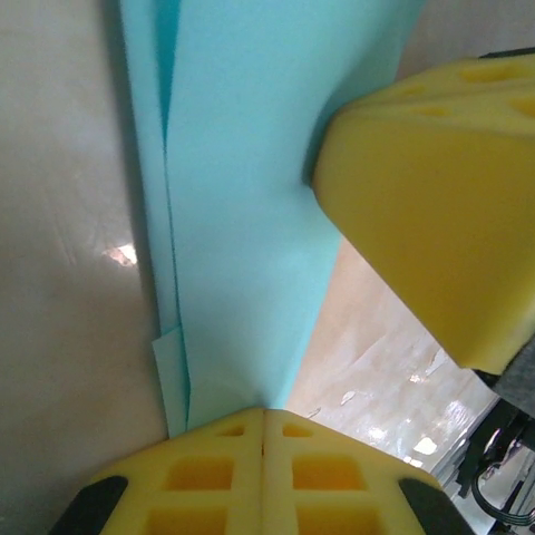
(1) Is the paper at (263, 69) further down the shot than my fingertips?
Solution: No.
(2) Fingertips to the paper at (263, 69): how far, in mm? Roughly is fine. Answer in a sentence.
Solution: The straight-line distance between the gripper tips and the paper at (263, 69) is 71 mm.
